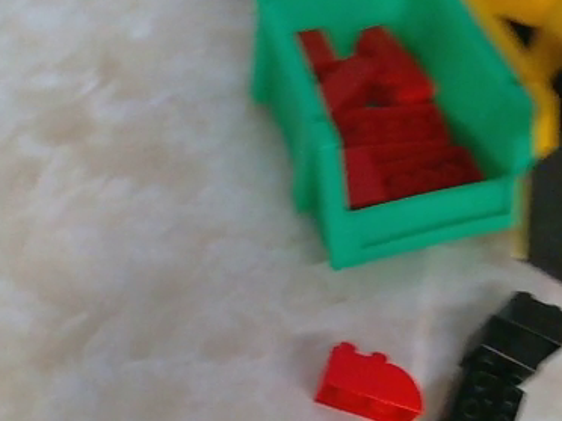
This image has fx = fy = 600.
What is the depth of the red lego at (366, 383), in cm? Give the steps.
Actual size ≈ 4.6 cm
Opposite edges: (325, 370), (422, 401)
Size in the image = √((422 - 325)² + (401 - 370)²) = 102 px
Depth = focal length · actual size / size in the image = 600 · 4.6 / 102 = 27.1 cm
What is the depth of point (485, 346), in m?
0.290
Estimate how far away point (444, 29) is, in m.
0.352
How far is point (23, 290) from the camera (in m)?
0.314
